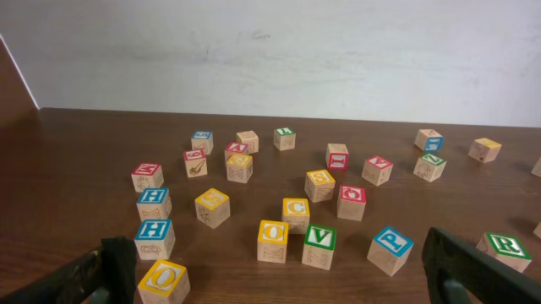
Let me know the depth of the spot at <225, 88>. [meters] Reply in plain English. In camera coordinates, the spot at <225, 88> has a depth of 0.603 meters.
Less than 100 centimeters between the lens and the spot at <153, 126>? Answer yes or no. yes
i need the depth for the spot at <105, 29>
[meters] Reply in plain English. The depth of the spot at <105, 29> is 0.554 meters.
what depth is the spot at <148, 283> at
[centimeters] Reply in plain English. The spot at <148, 283> sits 23.1 centimeters from the camera.
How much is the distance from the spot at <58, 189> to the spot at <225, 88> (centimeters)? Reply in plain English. The vector from the spot at <58, 189> to the spot at <225, 88> has a length of 35.5 centimeters.
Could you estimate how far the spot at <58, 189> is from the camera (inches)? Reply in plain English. From the viewpoint of this photo, the spot at <58, 189> is 15.0 inches away.
